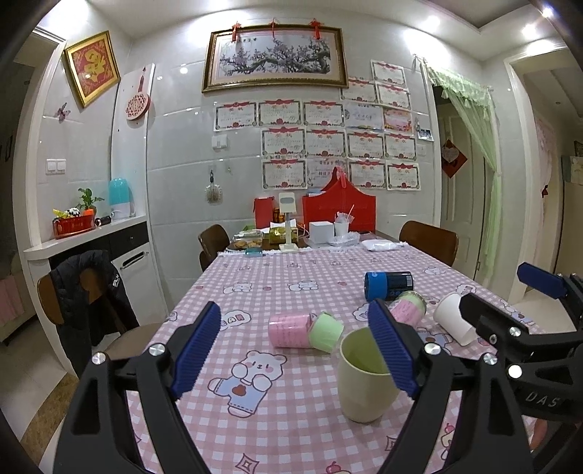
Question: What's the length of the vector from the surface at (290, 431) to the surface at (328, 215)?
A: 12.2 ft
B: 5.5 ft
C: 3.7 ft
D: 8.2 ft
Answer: C

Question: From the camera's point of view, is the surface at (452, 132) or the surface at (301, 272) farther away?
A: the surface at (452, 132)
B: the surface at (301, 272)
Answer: A

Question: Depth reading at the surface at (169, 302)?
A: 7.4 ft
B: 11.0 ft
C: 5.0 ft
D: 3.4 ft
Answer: C

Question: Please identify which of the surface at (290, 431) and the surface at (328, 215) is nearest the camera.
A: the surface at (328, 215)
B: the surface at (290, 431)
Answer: B

